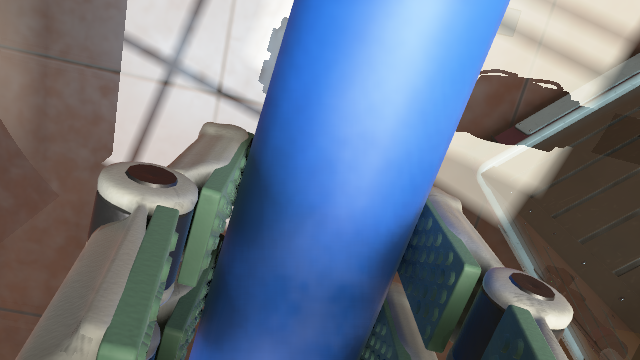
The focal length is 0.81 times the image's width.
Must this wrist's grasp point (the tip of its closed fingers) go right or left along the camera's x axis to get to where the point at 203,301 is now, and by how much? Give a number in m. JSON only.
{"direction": "left", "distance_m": 0.025}

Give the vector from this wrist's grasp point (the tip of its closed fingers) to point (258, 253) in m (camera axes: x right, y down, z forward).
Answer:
(-0.010, -0.006, -0.014)

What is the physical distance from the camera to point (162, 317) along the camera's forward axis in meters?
0.11

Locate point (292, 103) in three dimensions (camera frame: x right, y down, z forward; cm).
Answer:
(-0.6, -1.5, 10.4)

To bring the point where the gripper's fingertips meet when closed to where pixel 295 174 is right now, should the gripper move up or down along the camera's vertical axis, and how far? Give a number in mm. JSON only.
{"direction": "up", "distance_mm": 24}

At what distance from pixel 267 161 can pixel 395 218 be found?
30 millimetres

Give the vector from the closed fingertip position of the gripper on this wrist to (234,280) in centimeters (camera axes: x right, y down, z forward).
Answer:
(-1.6, 0.0, -0.9)

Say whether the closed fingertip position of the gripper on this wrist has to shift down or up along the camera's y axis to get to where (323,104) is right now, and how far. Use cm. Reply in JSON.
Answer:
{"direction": "up", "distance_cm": 3.7}

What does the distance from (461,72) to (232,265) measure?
0.07 metres

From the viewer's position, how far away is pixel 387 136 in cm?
10.0

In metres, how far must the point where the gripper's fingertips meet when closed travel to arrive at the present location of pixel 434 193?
0.04

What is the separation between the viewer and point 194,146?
0.361 feet

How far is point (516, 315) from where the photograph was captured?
8.3 cm

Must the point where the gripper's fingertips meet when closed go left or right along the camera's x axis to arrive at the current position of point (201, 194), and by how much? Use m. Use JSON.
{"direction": "left", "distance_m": 0.017}

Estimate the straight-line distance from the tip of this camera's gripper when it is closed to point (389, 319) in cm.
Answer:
2.4

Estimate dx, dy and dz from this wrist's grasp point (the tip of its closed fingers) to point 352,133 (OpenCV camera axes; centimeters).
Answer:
(1.0, -3.1, -2.7)

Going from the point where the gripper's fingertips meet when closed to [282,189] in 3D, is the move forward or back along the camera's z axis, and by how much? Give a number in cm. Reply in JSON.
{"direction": "back", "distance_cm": 2.0}

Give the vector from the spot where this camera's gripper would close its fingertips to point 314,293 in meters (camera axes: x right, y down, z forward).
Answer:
(0.002, 0.002, -0.016)

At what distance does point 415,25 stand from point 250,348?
0.254 ft

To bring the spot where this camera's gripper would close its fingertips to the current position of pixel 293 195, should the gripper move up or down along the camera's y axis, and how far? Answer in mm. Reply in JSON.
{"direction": "up", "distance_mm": 19}
